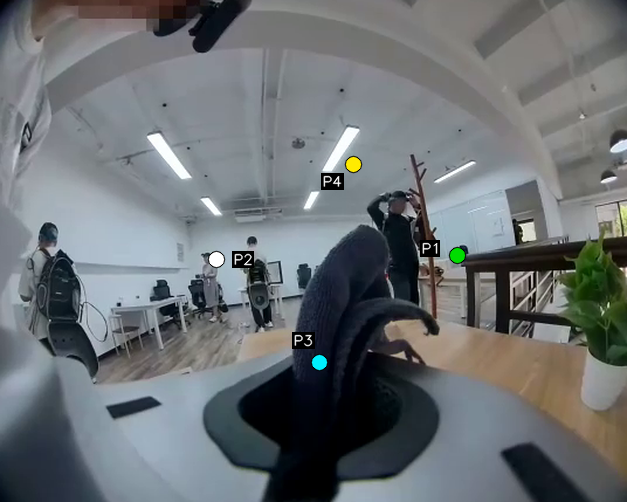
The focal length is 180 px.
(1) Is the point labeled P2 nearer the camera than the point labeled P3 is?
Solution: No
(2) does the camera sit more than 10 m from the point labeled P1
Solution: No
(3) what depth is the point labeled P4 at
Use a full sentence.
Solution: Along the camera's viewing axis, the point labeled P4 is 4.41 m out.
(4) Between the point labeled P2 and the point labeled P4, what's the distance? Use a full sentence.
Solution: distance from the point labeled P2 to the point labeled P4 is roughly 5.02 m
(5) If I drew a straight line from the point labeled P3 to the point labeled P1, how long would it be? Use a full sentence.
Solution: The actual distance between the point labeled P3 and the point labeled P1 is close to 5.61 m.
